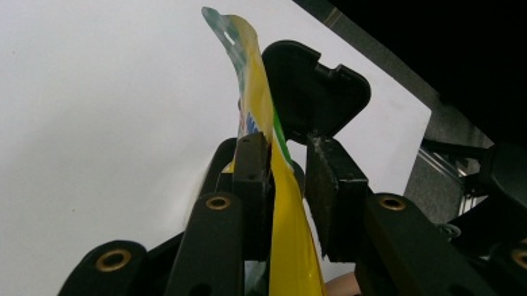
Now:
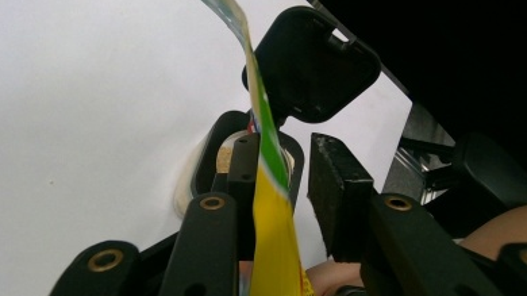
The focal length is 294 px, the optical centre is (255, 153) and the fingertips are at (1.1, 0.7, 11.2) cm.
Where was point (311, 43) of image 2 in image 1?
[299, 72]
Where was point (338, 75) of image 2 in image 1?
[329, 100]
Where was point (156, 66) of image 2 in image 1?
[166, 96]
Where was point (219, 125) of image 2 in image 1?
[222, 148]
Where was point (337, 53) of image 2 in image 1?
[325, 80]
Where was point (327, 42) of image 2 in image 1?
[314, 70]
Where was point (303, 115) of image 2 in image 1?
[302, 138]
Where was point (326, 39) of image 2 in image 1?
[313, 68]
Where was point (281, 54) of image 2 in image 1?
[273, 83]
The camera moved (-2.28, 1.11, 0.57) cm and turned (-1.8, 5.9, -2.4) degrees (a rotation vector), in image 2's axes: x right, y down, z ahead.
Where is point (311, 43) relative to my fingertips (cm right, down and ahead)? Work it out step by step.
Same point in image 1: (299, 72)
Lens distortion: small
Without the rotation = (299, 72) rotated by (1.8, -5.9, 2.4) degrees = (272, 64)
Shift in x = 272 − 311 = -39 px
Pixels from centre = 272 − 255 = 17 px
Depth = (focal length × move right − pixels from centre × move ahead) / shift = (294 × (-2.28) − 17 × 0.57) / (-39) = (-670.32 − 9.69) / (-39) = -680.01 / (-39) = 17.4 cm
Right of the camera = (x − centre x) × depth / focal length = (311 − 255) × 17.4 / 294 = 3.3 cm
Down from the camera = (y − centre y) × depth / focal length = (43 − 153) × 17.4 / 294 = -6.5 cm
From the fingertips = (right, down, depth) − fingertips = (3.3, -6.5, 17.4) − (1.1, 0.7, 11.2) = (2.2, -7.2, 6.2) cm
Between the fingers? no
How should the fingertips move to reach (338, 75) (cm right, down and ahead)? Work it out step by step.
Same point in image 1: (329, 100)
Lens distortion: small
Without the rotation = (329, 100) rotated by (1.8, -5.9, 2.4) degrees = (300, 94)
Shift in x = 300 − 338 = -38 px
Pixels from centre = 300 − 255 = 45 px
Depth = (focal length × move right − pixels from centre × move ahead) / shift = (294 × (-2.28) − 45 × 0.57) / (-38) = (-670.32 − 25.65) / (-38) = -695.97 / (-38) = 18.3 cm
Right of the camera = (x − centre x) × depth / focal length = (338 − 255) × 18.3 / 294 = 5.2 cm
Down from the camera = (y − centre y) × depth / focal length = (75 − 153) × 18.3 / 294 = -4.9 cm
From the fingertips = (right, down, depth) − fingertips = (5.2, -4.9, 18.3) − (1.1, 0.7, 11.2) = (4.1, -5.6, 7.1) cm
Between the fingers? no
